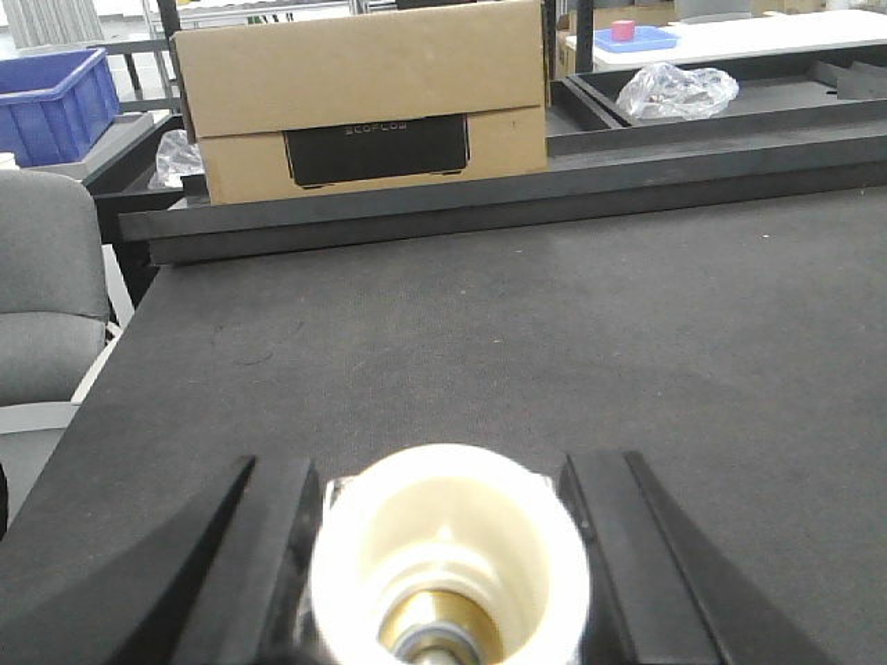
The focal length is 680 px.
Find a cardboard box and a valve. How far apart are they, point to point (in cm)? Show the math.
Cardboard box: at (362, 99), depth ≈ 87.7 cm
Valve: at (451, 547), depth ≈ 10.1 cm
Gap in the image plane ≈ 30.9 cm
Depth gap = 87.7 - 10.1 = 77.6 cm
Straight-line distance = √(gap in the image plane² + depth gap²) = √(30.9² + 77.6²) = 83.5 cm
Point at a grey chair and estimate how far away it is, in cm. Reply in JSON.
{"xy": [49, 276], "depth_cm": 112.3}
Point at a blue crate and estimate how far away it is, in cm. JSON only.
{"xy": [54, 99], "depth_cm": 135.9}
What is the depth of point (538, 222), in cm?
96.4
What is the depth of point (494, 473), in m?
0.10
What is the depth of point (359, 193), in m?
0.91
